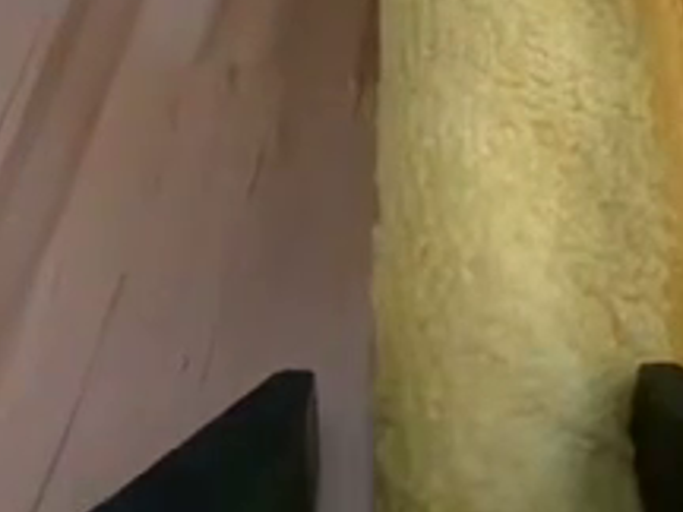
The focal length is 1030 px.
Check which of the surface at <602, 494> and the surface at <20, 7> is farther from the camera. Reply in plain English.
Of the surface at <602, 494> and the surface at <20, 7>, the more remote from the camera is the surface at <20, 7>.
